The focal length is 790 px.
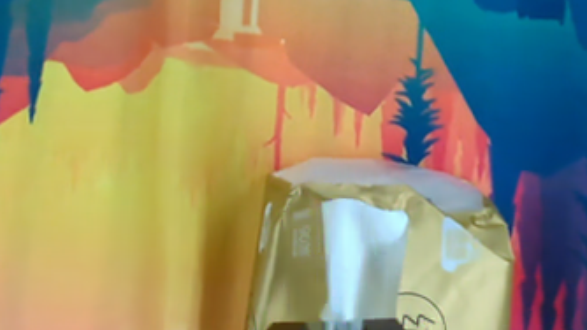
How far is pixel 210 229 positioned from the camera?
337 mm

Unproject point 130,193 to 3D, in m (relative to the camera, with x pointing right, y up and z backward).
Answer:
(-0.067, -0.012, -0.336)

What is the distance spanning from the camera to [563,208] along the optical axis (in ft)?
1.11

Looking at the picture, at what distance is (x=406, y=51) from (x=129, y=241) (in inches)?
5.57

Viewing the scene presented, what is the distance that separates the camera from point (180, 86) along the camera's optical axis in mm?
331

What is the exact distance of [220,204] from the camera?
0.34 m

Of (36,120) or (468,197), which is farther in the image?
(36,120)

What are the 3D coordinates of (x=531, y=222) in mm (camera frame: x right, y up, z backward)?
(103, -25, -340)

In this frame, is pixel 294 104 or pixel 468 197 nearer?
pixel 468 197

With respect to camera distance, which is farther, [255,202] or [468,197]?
[255,202]

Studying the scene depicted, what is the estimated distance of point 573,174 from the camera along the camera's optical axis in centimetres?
33.8

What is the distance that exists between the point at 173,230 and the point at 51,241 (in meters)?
0.05

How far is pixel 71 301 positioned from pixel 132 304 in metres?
0.03

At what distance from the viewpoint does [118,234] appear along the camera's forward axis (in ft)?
1.11

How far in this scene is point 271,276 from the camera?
1.005 ft

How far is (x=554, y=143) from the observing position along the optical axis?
33.7 cm

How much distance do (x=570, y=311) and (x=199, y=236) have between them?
0.537ft

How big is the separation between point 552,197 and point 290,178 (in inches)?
4.62

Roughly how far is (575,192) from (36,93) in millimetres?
232

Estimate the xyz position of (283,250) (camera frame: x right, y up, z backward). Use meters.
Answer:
(-0.004, -0.032, -0.301)

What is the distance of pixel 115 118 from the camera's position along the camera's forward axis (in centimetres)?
33.3
